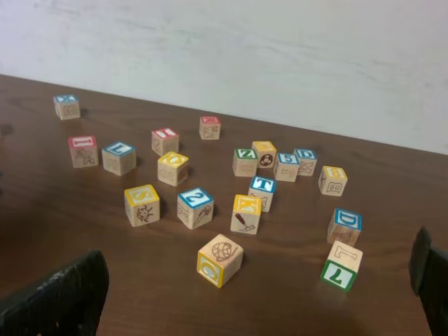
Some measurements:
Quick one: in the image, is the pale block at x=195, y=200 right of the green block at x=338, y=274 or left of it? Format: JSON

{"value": "left"}

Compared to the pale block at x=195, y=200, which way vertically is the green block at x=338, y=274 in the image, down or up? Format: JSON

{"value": "down"}

